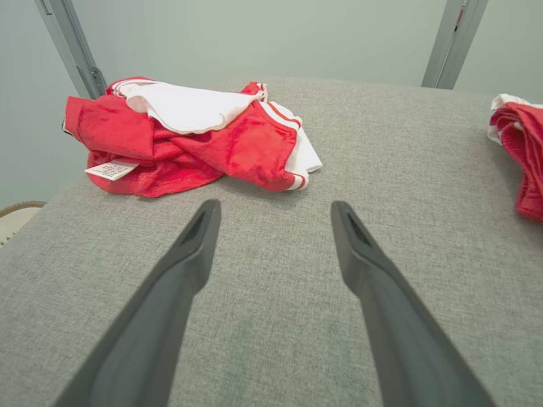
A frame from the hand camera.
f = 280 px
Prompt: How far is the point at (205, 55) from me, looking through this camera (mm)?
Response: 740 mm, roughly.

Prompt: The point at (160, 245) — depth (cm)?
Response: It's 19.1 cm away.

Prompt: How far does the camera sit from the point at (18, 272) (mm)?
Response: That's 187 mm.

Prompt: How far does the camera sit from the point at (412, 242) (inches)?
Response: Close to 7.1 in.

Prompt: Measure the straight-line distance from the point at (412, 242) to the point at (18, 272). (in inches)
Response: Close to 10.7 in.

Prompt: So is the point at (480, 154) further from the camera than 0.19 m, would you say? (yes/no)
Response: yes

